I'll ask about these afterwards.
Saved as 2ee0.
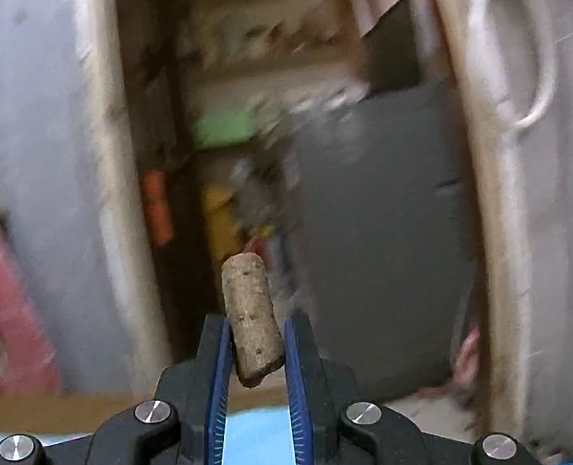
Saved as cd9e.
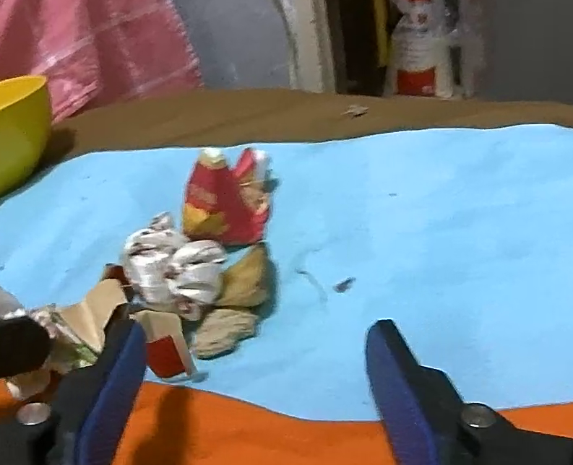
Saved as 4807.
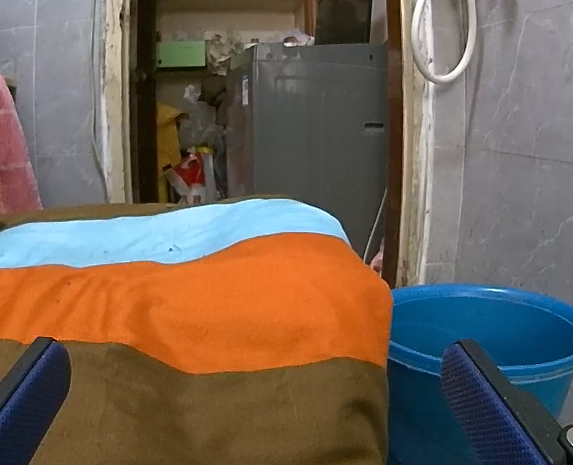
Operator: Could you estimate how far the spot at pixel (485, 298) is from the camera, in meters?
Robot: 0.543 m
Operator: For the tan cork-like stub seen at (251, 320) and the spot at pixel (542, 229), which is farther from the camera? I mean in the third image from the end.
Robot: The spot at pixel (542, 229)
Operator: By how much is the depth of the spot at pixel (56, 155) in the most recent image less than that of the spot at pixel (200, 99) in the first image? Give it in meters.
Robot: 1.103 m
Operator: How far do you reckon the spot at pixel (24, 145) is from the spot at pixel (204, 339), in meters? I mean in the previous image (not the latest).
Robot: 0.214 m
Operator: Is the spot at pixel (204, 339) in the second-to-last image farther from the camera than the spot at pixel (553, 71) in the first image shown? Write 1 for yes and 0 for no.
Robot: 0
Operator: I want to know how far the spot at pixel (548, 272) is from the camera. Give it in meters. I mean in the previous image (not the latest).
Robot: 0.130 m
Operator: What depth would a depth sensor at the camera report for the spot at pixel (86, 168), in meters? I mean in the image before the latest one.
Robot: 0.270 m
